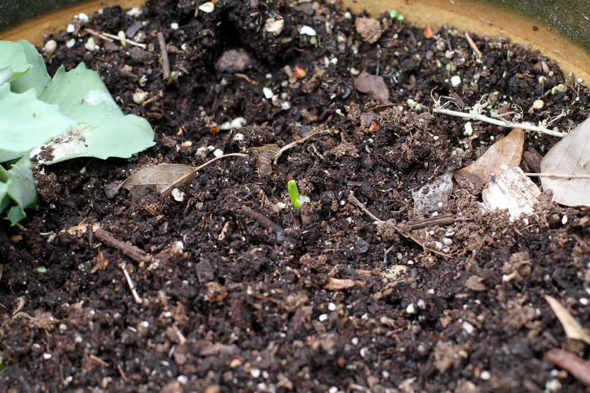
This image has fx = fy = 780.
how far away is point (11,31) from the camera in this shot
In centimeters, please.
around 35.0 centimetres
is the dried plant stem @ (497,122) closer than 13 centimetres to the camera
no
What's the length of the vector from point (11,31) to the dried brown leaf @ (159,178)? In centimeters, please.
around 10.5 centimetres
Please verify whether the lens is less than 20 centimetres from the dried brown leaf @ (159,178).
no
